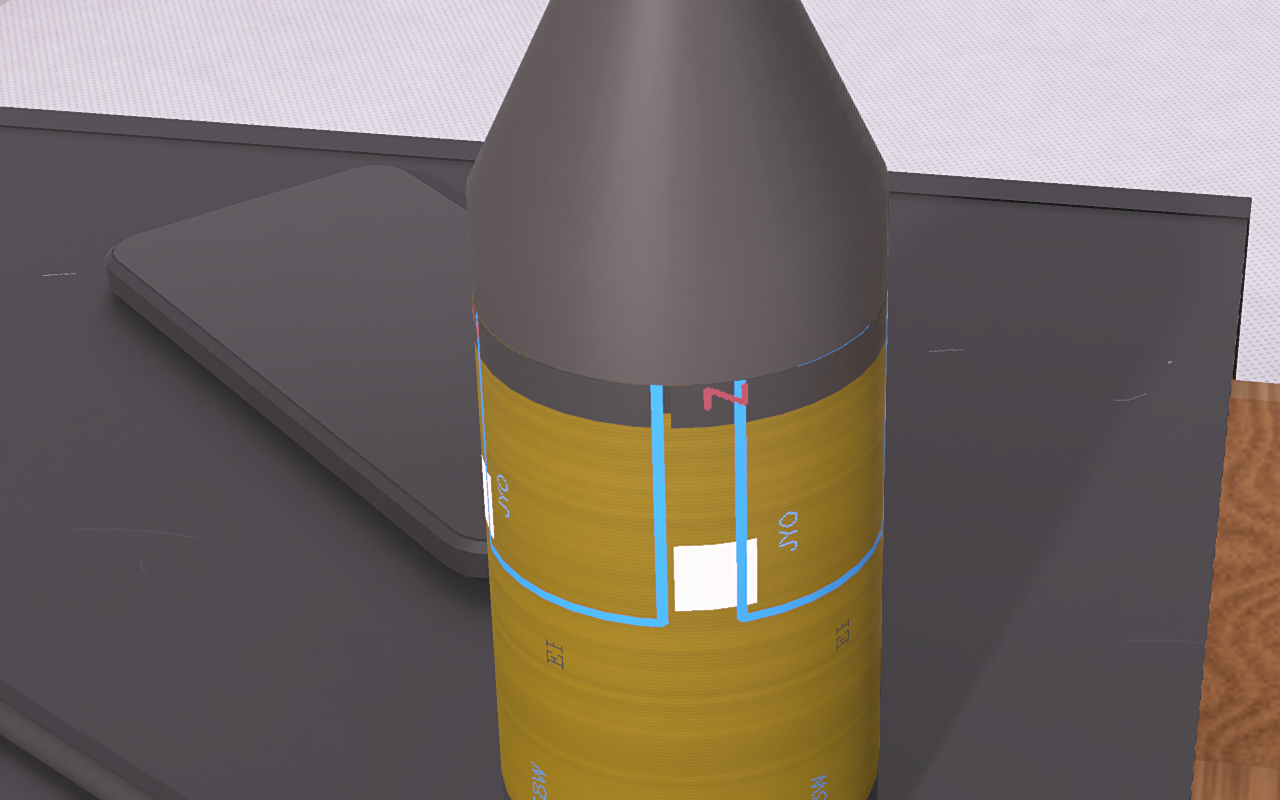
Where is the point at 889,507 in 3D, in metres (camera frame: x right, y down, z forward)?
(0.045, 0.019, 0.507)

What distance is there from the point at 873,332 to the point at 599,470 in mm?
41

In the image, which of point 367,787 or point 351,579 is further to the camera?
point 351,579

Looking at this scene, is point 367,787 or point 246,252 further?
point 246,252

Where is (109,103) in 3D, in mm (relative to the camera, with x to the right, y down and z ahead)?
(-730, -408, 3883)

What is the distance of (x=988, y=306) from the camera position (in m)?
0.573

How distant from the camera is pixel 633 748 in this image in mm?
386

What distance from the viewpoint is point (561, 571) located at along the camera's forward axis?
14.85 inches

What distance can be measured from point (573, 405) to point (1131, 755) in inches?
5.07

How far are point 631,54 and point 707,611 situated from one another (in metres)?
0.076

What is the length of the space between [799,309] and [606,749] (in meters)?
0.072

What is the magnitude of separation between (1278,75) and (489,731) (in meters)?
3.562

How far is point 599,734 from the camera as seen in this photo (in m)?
0.387

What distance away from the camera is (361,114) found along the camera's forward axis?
3828 mm

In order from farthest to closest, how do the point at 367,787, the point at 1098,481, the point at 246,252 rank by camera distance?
the point at 246,252
the point at 1098,481
the point at 367,787

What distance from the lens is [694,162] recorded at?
1.142 ft

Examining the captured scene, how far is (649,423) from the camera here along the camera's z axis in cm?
36.0

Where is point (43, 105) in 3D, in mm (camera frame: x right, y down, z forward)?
(-821, -405, 3883)

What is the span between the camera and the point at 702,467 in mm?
363

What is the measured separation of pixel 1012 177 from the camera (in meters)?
3.602

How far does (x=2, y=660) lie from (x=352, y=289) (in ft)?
0.416

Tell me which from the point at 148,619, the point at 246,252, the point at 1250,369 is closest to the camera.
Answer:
the point at 148,619
